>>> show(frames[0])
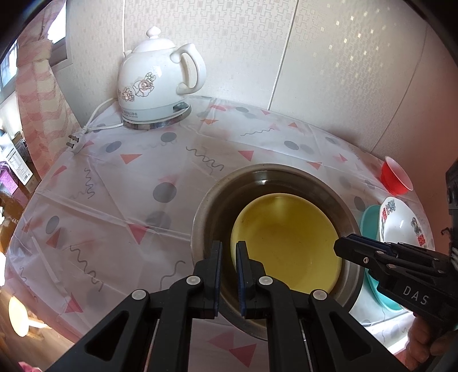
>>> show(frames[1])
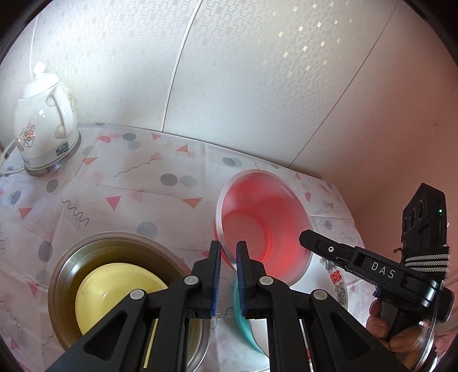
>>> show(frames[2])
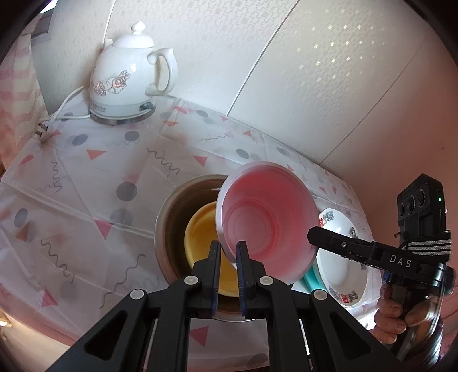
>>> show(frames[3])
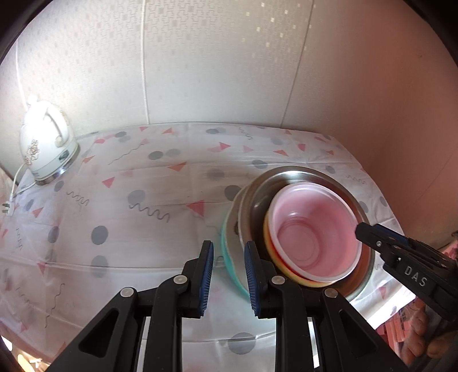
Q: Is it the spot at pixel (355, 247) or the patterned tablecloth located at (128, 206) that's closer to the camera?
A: The spot at pixel (355, 247).
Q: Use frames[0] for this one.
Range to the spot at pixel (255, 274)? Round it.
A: ~9 centimetres.
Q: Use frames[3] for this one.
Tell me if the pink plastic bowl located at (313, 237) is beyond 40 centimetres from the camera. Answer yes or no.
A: No.
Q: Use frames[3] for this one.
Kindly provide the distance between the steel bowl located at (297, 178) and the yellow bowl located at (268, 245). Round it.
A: ~10 centimetres.
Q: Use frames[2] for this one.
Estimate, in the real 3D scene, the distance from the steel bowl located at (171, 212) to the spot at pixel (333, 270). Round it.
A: ~31 centimetres.
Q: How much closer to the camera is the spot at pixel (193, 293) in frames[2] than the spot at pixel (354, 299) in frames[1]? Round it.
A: 21 centimetres.
